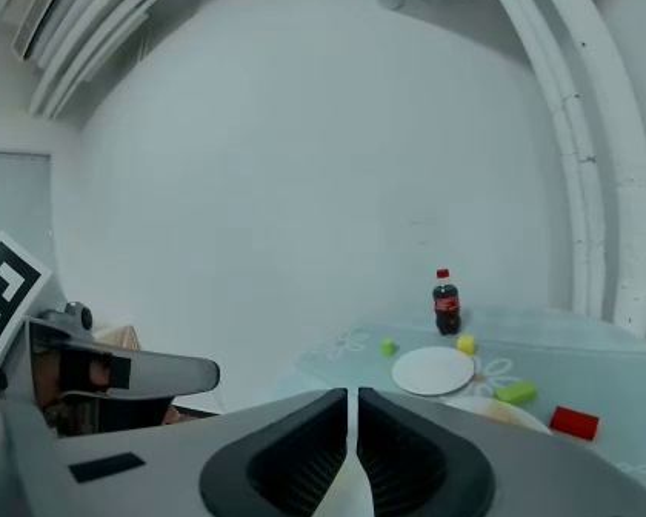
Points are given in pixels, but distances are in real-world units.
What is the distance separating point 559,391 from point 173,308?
1.648 m

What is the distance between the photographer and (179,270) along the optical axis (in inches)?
47.84

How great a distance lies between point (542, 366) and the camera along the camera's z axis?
27.0cm

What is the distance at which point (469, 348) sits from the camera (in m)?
0.383

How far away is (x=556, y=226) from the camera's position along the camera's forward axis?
0.614 m

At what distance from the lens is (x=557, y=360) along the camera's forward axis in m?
0.265

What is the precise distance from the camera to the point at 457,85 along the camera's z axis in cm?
68.5

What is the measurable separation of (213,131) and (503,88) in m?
1.264

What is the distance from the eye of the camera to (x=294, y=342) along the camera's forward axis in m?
1.027

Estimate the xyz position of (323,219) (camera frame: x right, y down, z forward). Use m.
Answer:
(0.002, -0.155, 0.919)

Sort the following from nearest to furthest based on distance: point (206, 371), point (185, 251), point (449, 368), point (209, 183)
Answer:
point (206, 371)
point (449, 368)
point (209, 183)
point (185, 251)

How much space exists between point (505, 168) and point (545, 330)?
0.597m

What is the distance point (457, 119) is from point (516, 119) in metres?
0.229

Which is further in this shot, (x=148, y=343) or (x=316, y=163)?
(x=148, y=343)

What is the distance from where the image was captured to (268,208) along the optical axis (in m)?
0.992

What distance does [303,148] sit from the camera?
911 mm

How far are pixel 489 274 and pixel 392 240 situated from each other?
386mm

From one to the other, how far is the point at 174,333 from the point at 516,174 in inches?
75.23

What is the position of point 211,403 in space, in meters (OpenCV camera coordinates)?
(-0.761, 0.937, 1.321)

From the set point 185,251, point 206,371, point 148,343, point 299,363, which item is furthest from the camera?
point 148,343

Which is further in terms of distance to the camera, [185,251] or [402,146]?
[185,251]

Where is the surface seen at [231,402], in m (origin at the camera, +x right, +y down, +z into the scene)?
(-0.578, 0.859, 1.243)

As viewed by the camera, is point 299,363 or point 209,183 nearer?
point 299,363
